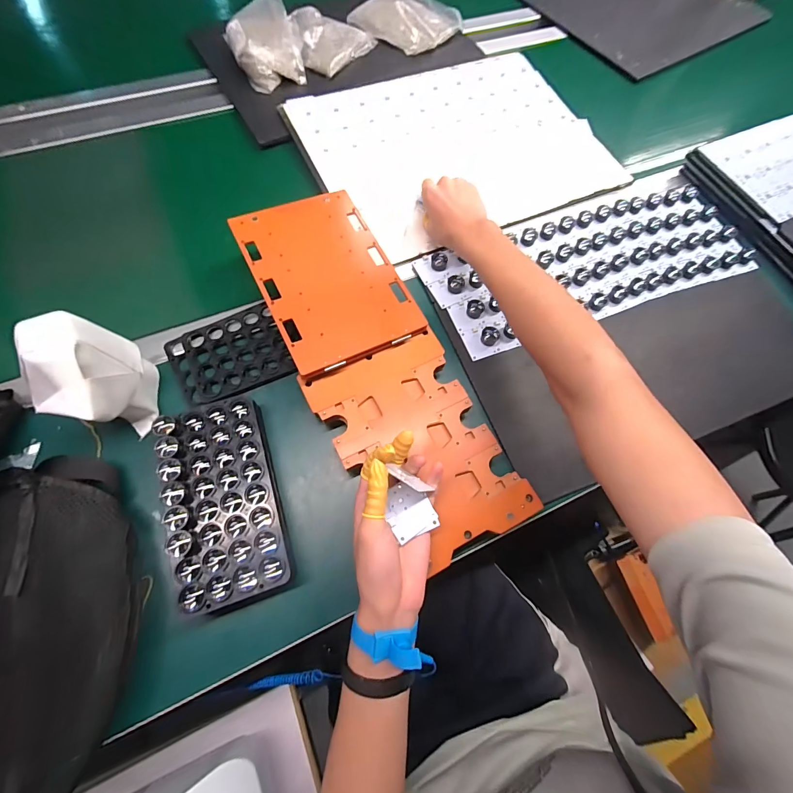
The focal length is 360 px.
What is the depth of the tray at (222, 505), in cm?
36.3
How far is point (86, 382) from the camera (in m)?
0.33
